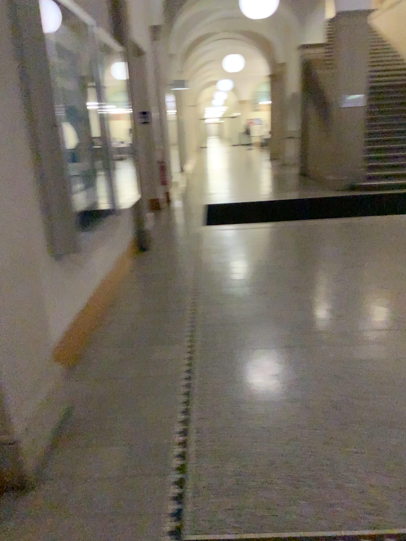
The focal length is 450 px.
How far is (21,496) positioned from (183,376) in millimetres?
1076

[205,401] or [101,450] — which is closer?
[101,450]

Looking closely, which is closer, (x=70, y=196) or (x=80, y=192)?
(x=70, y=196)

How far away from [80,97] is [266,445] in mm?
2825

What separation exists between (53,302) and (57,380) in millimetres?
539

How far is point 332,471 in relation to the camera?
1866 millimetres

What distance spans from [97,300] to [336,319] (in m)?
1.97

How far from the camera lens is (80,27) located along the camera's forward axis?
11.2ft

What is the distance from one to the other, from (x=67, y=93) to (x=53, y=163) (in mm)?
776

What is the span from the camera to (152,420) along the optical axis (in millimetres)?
2254

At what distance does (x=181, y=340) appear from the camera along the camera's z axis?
3.11 metres

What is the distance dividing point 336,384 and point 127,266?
2912 millimetres

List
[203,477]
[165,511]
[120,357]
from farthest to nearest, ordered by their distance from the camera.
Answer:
[120,357], [203,477], [165,511]

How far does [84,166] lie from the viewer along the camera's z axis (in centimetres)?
356

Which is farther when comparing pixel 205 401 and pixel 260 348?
pixel 260 348

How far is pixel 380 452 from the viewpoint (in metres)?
1.98

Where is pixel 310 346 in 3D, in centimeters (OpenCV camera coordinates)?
(71, 53, 292)

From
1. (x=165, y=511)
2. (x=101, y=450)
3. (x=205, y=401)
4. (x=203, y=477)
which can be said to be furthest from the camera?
(x=205, y=401)

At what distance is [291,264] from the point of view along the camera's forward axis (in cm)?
462

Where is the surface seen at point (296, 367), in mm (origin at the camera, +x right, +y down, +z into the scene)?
(559, 614, 2674)

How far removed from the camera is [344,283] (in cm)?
399

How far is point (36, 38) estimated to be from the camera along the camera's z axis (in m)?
2.59

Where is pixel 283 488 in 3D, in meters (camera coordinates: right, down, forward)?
(0.32, 0.89, 1.79)
